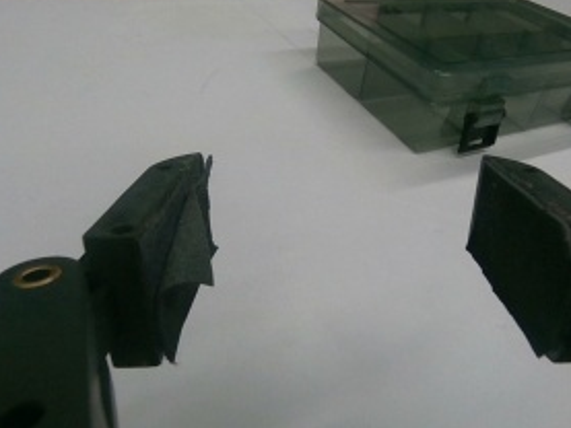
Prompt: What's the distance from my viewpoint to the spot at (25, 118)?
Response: 9.6 inches

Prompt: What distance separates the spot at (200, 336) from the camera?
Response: 6.2 inches

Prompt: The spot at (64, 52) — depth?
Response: 12.1 inches

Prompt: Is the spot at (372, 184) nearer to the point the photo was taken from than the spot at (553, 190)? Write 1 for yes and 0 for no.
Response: 0

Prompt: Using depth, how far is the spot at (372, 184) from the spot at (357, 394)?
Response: 4.6 inches

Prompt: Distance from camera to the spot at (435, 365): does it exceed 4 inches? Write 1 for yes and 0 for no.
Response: 1

